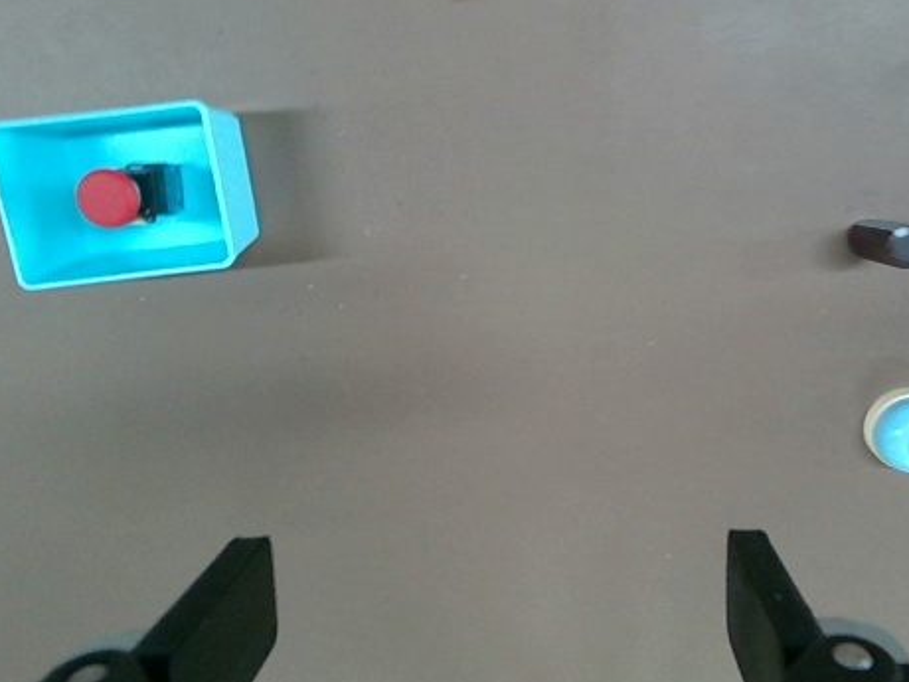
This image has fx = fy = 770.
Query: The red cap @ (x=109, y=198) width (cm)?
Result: 4.0
